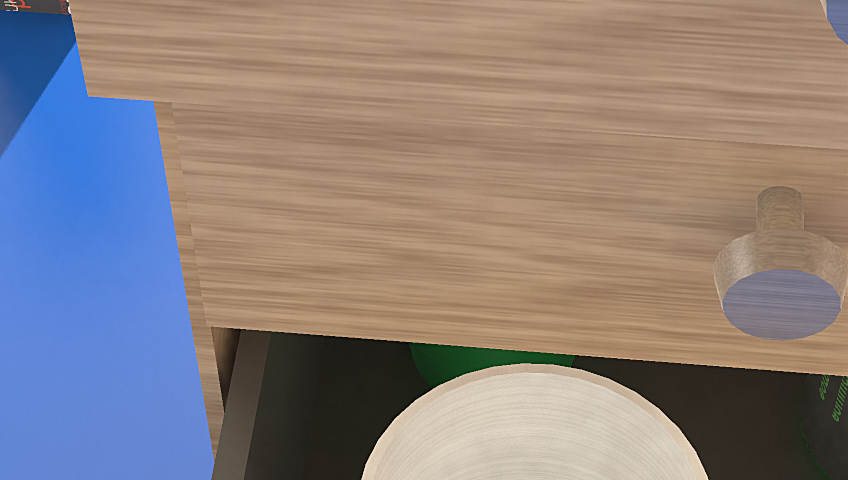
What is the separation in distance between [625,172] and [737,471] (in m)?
0.211

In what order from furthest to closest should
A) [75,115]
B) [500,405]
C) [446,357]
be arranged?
[75,115], [446,357], [500,405]

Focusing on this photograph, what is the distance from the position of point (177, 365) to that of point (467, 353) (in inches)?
9.57

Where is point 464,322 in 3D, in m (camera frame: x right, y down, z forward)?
(0.010, 0.019, 0.462)

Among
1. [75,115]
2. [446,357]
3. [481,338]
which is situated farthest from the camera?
[75,115]

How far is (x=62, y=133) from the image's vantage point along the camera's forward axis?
0.880 m

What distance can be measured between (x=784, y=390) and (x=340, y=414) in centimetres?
14.0

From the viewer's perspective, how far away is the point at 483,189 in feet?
1.392

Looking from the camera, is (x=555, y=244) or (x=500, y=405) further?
(x=500, y=405)

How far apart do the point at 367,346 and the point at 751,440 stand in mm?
125

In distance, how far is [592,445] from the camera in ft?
1.798

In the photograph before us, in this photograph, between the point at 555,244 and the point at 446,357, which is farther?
the point at 446,357

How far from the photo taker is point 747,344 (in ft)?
1.502

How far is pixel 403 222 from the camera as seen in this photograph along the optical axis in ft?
1.430

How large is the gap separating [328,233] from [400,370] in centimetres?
18.9

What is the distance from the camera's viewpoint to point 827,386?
22.54 inches

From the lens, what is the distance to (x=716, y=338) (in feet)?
1.500

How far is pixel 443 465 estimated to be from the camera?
0.551m

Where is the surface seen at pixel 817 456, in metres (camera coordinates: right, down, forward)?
(0.119, 0.066, 0.595)

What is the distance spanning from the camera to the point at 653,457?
0.530 m

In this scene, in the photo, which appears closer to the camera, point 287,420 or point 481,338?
point 481,338

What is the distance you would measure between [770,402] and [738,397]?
10mm

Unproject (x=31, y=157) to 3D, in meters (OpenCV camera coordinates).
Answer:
(-0.174, -0.037, 0.871)
